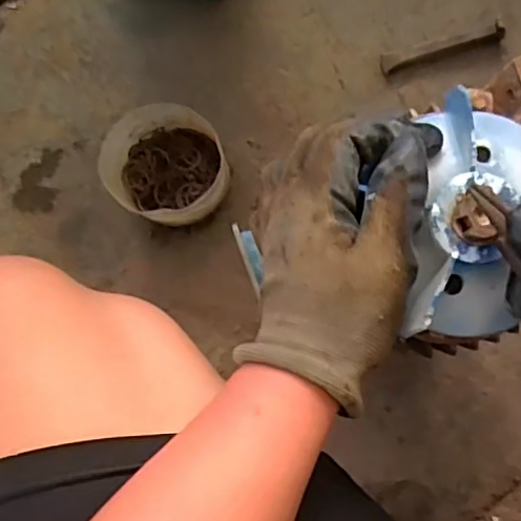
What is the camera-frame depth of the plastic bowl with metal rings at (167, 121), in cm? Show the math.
Opposite edges: (97, 164), (229, 164)
Real size across the line of sight ≈ 14.3 cm
Size in the image = 229 - 97 = 132 px
Focal length ≈ 630 px
Distance = focal length * real size / size in the image = 630 * 14.3 / 132 = 68.2 cm
